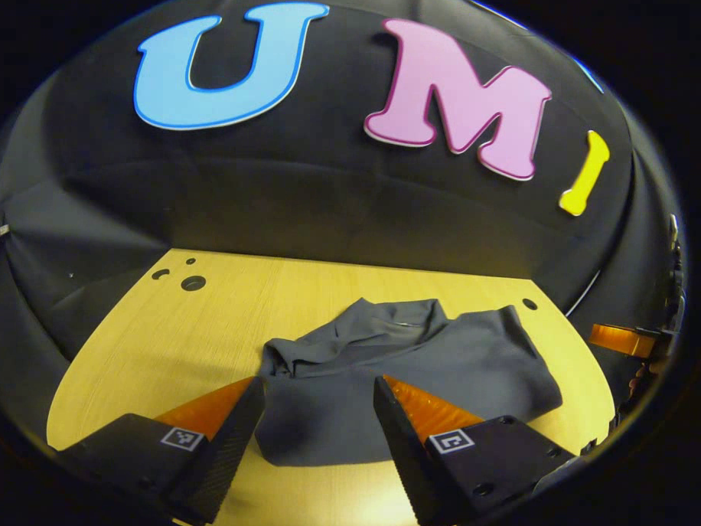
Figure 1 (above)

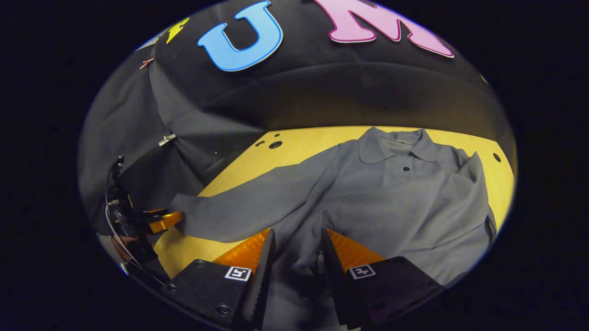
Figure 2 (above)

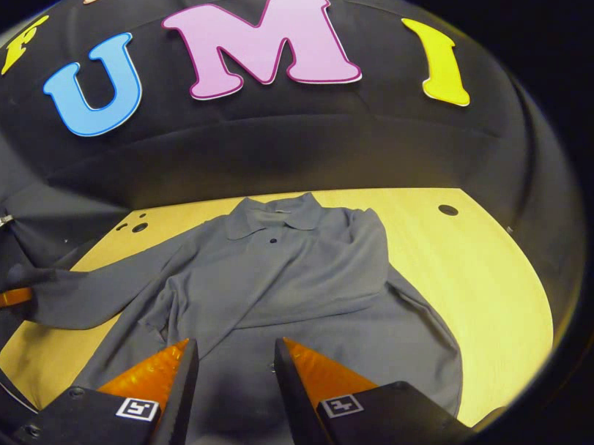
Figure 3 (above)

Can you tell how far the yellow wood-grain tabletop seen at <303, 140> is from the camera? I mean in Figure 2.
52.8 centimetres.
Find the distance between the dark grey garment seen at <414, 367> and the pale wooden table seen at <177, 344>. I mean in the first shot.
38.6 centimetres.
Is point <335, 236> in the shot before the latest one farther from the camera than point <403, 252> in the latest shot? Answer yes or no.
No.
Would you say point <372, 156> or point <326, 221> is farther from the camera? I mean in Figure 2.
Point <372, 156>.
